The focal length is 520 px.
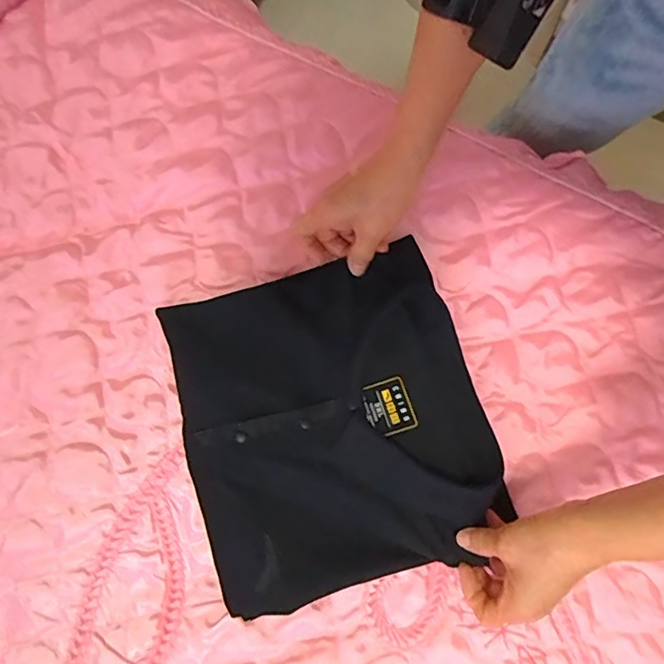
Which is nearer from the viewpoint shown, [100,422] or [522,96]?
[100,422]

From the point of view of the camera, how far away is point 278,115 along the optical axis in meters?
0.535

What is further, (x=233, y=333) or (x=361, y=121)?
(x=361, y=121)

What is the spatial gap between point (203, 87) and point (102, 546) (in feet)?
1.529

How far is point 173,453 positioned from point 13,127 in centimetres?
38.4

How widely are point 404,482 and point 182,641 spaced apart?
0.766 ft

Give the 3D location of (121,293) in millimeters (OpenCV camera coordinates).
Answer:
(-208, -38, 514)

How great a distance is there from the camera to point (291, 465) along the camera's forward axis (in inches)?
17.75

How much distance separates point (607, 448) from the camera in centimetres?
47.5

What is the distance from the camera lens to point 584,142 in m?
0.606

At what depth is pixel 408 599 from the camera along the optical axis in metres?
0.449

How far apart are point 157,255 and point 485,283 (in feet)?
1.062

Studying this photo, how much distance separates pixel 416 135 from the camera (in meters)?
0.396

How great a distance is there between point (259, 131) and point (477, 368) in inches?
12.68

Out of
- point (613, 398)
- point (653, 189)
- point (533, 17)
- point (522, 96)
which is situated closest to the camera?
point (533, 17)

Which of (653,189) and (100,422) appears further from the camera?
(653,189)

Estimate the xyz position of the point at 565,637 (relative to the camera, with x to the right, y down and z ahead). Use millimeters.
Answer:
(197, 258, 440)

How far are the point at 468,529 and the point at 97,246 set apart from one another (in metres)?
0.446

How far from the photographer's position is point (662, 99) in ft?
1.795

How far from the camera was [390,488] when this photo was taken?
44.9 cm

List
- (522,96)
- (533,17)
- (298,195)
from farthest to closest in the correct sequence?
(522,96), (298,195), (533,17)

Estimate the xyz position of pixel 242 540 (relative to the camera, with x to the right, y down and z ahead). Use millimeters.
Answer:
(-74, 173, 433)

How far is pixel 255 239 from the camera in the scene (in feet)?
1.701
